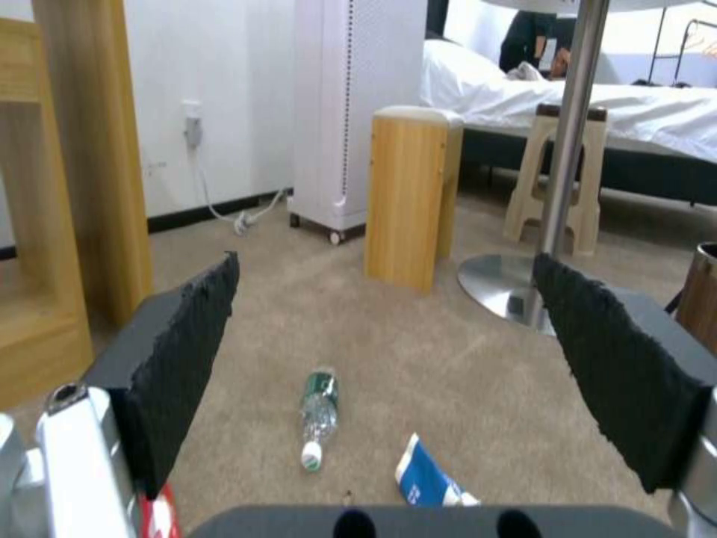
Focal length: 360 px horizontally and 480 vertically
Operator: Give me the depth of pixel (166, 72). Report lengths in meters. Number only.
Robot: 1.42
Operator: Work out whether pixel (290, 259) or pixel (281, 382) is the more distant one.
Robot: pixel (290, 259)
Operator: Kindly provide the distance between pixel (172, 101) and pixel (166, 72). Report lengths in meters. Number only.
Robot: 0.08
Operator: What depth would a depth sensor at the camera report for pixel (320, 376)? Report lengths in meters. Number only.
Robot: 0.71
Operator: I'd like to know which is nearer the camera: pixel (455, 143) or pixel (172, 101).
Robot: pixel (455, 143)
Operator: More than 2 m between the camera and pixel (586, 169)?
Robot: No.
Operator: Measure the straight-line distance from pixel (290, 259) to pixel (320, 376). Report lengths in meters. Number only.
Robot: 0.69
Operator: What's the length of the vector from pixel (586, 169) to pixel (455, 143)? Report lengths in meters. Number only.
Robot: 0.69
